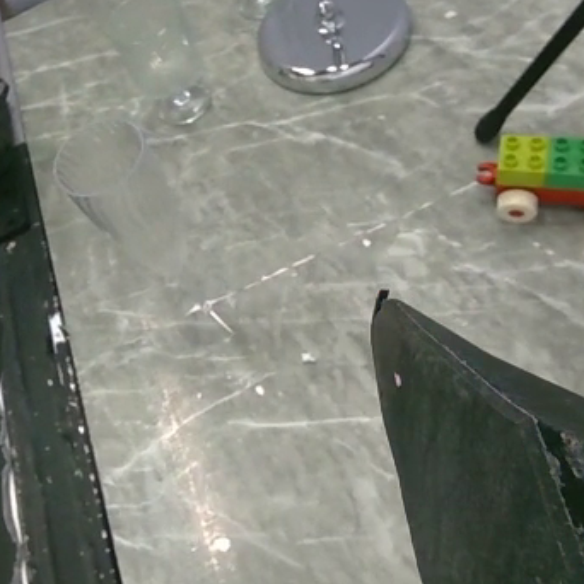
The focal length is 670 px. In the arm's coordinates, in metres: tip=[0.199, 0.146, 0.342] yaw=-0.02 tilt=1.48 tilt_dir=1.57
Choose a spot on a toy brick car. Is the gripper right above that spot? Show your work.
Toy brick car: at (566, 171)
Where the gripper would land: (354, 558)
Error right in the image ~ 0.177 m
Error up in the image ~ 0.227 m
Image right, in the arm's axes = (cos(yaw), sin(yaw)) = (cos(-0.02), sin(-0.02)) = (1.000, -0.020)
Image up, in the arm's axes = (-sin(yaw), cos(yaw)) = (0.020, 1.000)
Move = error right * image right + error up * image up = 0.177 * (1.000, -0.020) + 0.227 * (0.020, 1.000) = (0.182, 0.223) m
Target = tip + move = (0.199, 0.146) + (0.182, 0.223) = (0.381, 0.369) m
Distance to move = sqrt(0.182**2 + 0.223**2) = 0.288 m
Lined up (within 0.02 m)? 0.288 >= 0.02, so no
